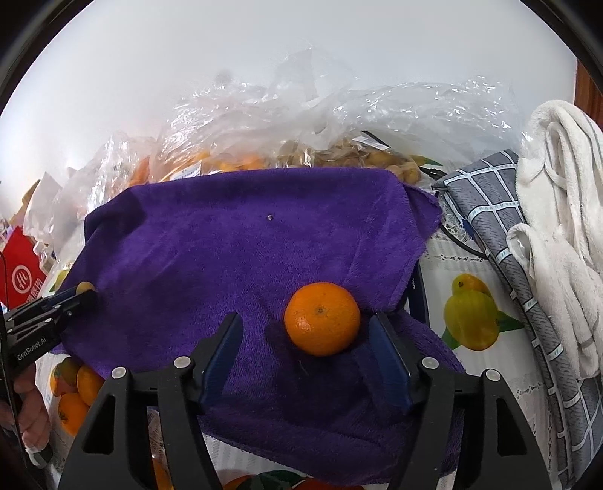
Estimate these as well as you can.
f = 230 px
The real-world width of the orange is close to 4 cm.
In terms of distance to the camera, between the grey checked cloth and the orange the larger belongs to the grey checked cloth.
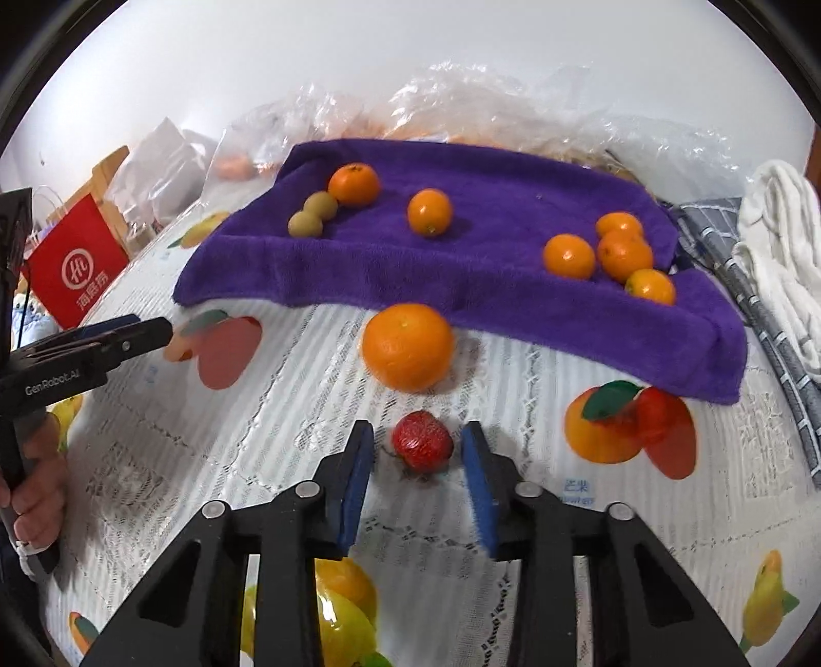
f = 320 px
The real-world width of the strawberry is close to 2 cm.
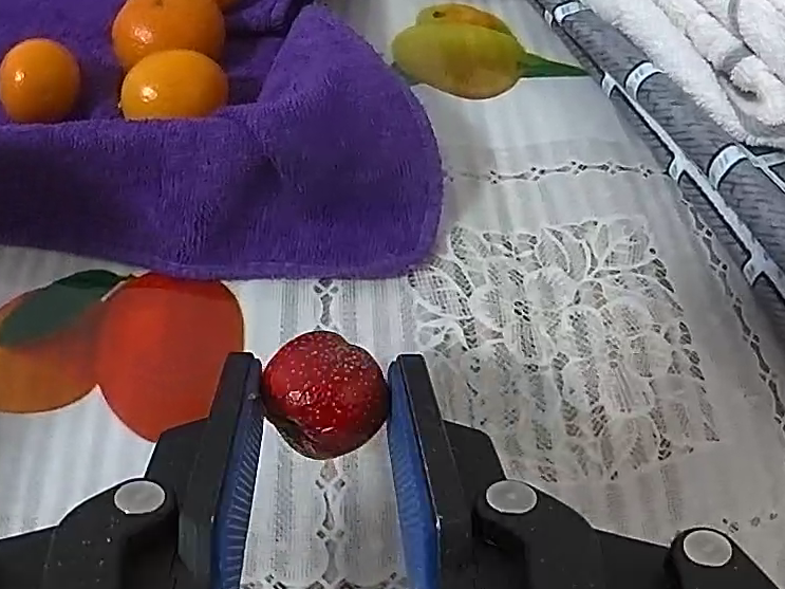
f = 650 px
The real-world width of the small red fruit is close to 2 cm.
